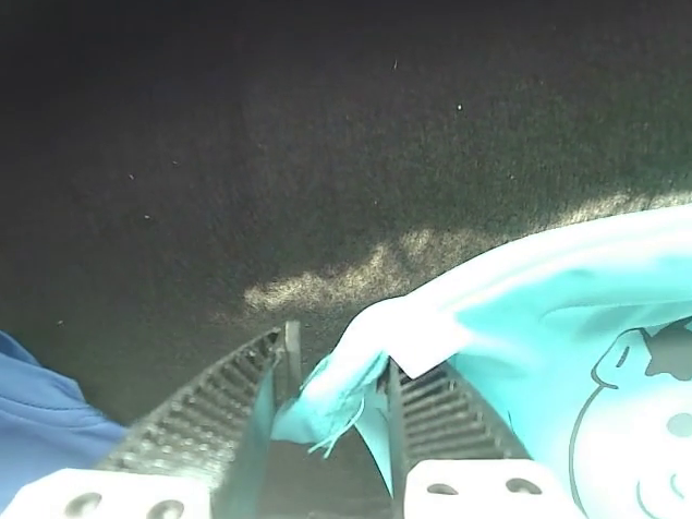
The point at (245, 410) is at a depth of 9.5 cm.
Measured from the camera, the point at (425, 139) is 19.5 cm away.
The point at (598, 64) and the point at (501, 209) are 6.3 cm apart.
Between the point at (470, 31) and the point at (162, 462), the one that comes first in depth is the point at (162, 462).
